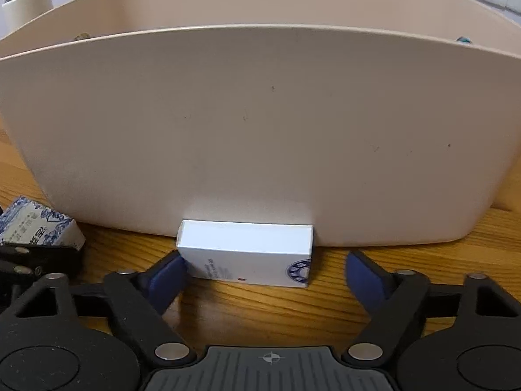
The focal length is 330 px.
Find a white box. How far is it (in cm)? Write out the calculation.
Position in the image: (252, 253)
Opposite edges: (178, 250), (310, 256)
Apparent size = sqrt((310 - 178)^2 + (256 - 250)^2) = 132 px
Real size: about 5.8 cm
Depth = focal length * real size / apparent size = 330 * 5.8 / 132 = 14.5 cm
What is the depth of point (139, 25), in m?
0.26
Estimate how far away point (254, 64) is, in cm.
9.0
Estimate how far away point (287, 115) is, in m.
0.10
